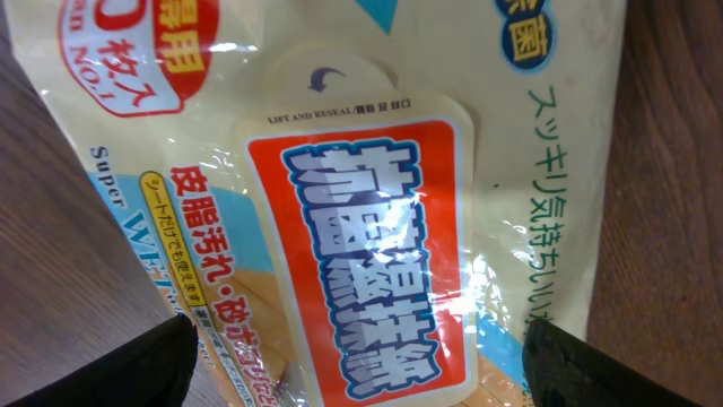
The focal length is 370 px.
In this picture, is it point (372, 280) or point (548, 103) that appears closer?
point (548, 103)

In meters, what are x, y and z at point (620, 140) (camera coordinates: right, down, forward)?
(0.080, -0.019, 0.111)

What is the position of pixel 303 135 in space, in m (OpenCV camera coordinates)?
(-0.011, -0.013, 0.072)

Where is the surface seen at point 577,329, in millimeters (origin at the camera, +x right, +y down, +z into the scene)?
(61, 35, 101)

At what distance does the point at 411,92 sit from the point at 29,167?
11.9 cm

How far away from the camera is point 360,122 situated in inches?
2.73

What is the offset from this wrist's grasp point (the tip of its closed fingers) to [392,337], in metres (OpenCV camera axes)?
(0.010, 0.002, 0.006)

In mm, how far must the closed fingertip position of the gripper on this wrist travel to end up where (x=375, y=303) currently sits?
10

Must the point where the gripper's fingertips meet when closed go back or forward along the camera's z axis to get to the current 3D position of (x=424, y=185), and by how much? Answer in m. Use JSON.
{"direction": "back", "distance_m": 0.017}

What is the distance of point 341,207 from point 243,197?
2.2 cm

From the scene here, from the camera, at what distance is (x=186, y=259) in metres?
0.090

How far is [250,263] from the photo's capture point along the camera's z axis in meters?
0.090

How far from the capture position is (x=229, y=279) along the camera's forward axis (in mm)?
92

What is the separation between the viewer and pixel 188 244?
0.089 metres

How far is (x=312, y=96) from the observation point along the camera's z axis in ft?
0.219

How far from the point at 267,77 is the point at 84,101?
1.60 inches

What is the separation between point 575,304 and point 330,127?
0.080m

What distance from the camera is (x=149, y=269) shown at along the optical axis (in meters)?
0.092

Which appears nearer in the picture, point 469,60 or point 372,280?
point 469,60

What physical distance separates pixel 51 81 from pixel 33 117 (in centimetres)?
4.5

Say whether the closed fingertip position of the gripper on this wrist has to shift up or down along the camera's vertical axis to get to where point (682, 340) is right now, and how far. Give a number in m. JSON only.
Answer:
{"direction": "down", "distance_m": 0.019}

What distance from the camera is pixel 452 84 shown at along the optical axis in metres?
0.067

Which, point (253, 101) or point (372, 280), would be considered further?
point (372, 280)

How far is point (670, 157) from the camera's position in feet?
0.371

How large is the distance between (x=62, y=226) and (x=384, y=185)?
110 millimetres
